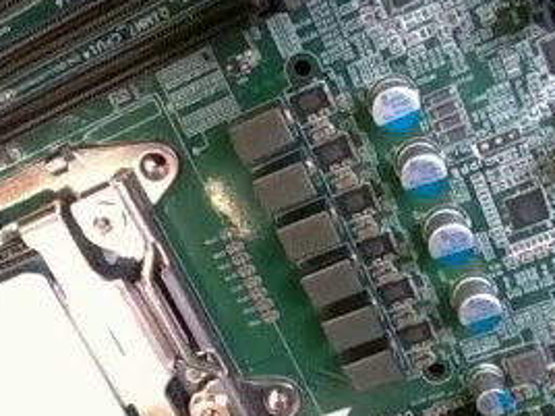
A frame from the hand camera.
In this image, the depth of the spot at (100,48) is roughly 14.8 cm.
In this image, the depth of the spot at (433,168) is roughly 14.4 cm.
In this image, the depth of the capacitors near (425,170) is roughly 14.4 cm.
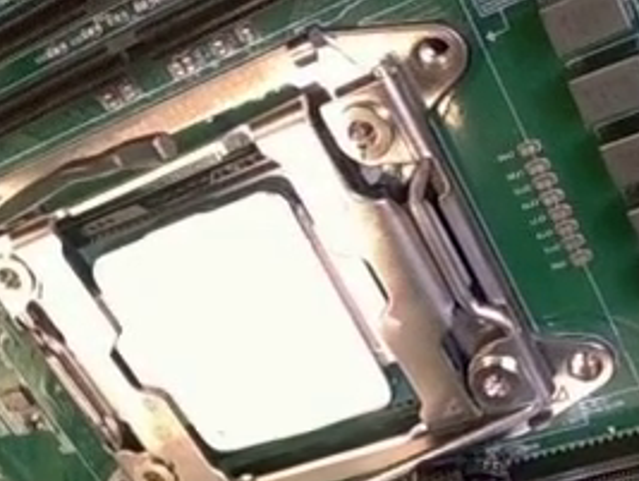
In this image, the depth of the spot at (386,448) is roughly 16.2 cm.
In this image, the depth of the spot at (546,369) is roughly 15.0 cm.
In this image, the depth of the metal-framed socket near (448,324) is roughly 14.5 cm.
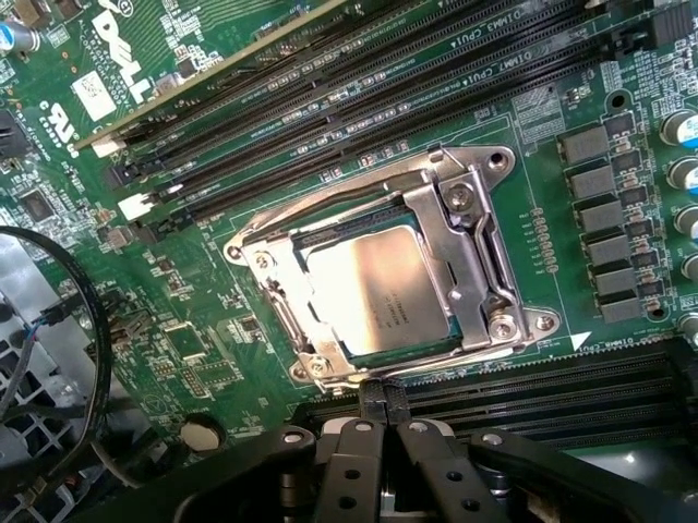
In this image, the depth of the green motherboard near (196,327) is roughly 17.9 cm.
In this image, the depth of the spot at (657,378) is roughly 13.6 cm.
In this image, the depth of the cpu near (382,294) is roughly 14.1 cm.
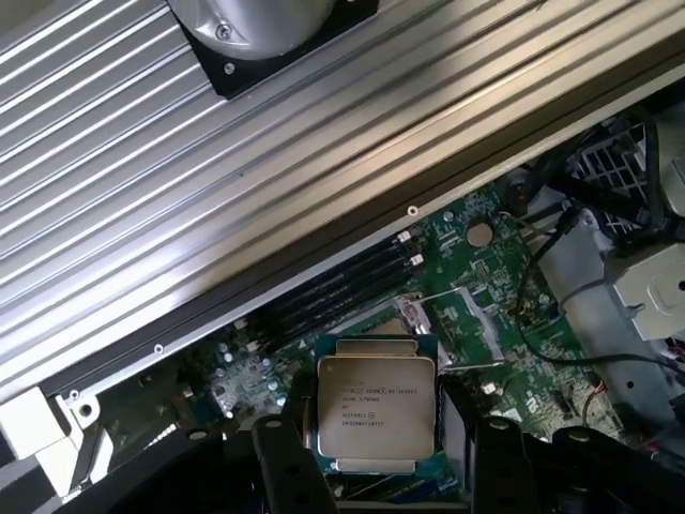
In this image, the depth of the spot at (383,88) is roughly 36.5 cm.
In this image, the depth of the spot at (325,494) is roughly 7.5 cm.
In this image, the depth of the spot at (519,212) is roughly 30.5 cm.
